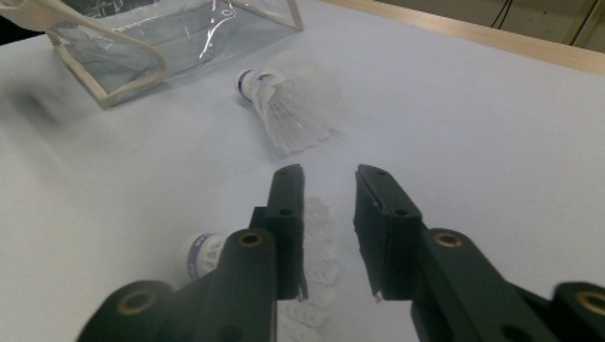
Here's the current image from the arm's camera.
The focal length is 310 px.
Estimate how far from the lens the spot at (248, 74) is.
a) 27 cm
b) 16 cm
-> a)
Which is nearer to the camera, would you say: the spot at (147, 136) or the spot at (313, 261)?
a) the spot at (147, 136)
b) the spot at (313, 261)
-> b)
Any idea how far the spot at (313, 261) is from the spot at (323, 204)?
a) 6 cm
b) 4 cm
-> b)
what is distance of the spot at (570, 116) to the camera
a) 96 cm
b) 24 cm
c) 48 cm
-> b)
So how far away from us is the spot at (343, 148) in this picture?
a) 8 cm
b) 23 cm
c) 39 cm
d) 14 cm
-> b)
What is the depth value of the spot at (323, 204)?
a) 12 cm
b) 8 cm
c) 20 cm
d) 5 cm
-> c)
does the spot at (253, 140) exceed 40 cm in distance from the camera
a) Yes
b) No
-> b)
